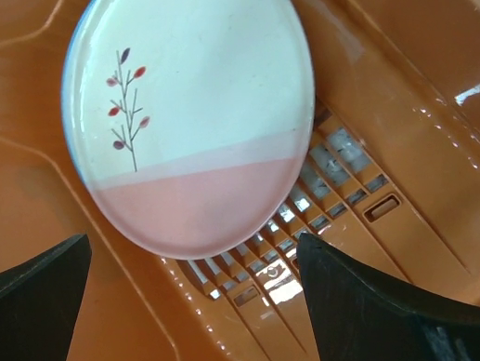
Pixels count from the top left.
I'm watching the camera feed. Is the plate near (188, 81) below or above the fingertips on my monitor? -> above
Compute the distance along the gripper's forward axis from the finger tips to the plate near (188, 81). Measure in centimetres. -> 13.3 centimetres
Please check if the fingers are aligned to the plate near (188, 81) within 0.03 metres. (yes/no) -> yes
